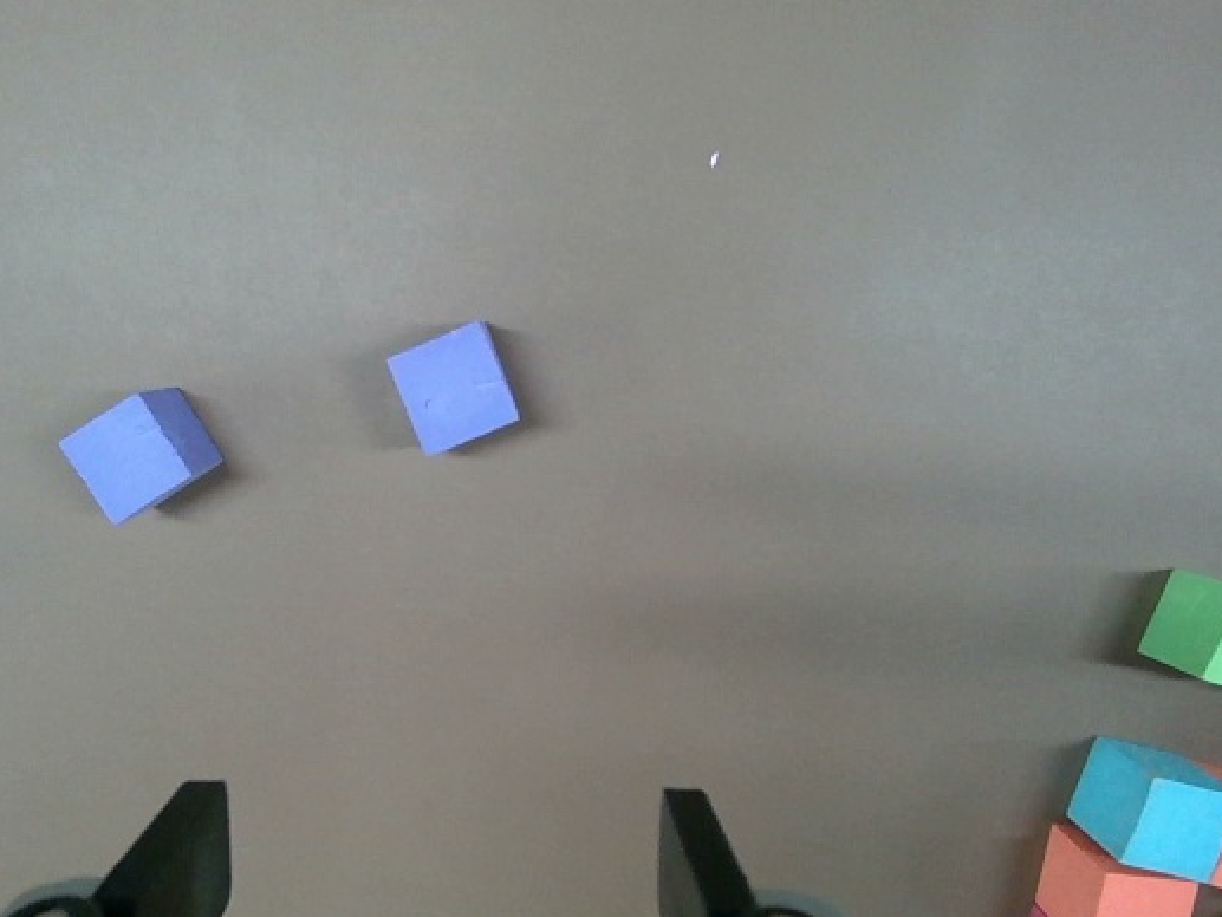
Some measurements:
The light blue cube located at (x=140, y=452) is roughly 7.7 centimeters across.
